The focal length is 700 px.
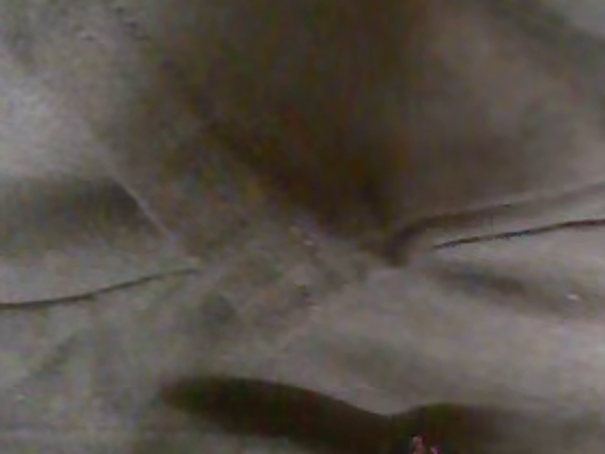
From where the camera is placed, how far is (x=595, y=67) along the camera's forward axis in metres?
0.114

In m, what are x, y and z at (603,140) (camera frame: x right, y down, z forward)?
(0.052, -0.015, 0.115)

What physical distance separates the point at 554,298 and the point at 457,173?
0.032m

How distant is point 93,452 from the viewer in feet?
0.530

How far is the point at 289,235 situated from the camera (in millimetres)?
133

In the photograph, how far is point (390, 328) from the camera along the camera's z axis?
13.8 centimetres

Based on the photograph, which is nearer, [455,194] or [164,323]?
[455,194]

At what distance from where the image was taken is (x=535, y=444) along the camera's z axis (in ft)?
0.474

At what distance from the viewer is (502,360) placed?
0.137 meters

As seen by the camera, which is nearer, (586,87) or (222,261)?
(586,87)

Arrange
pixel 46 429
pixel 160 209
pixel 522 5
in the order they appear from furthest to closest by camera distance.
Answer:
pixel 46 429 > pixel 160 209 > pixel 522 5

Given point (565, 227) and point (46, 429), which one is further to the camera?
point (46, 429)

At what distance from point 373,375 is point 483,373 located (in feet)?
0.074

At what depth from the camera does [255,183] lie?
0.431 ft

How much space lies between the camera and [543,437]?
14.3cm

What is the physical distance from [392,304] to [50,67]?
7.3cm

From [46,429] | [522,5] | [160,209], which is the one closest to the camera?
[522,5]

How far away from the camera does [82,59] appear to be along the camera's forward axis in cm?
12.6

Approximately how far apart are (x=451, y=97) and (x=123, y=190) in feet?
0.203

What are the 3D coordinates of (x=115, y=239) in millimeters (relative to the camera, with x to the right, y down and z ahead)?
(-34, 2, 139)

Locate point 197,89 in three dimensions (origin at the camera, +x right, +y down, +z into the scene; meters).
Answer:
(-0.018, -0.024, 0.128)

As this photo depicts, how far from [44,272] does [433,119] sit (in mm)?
78
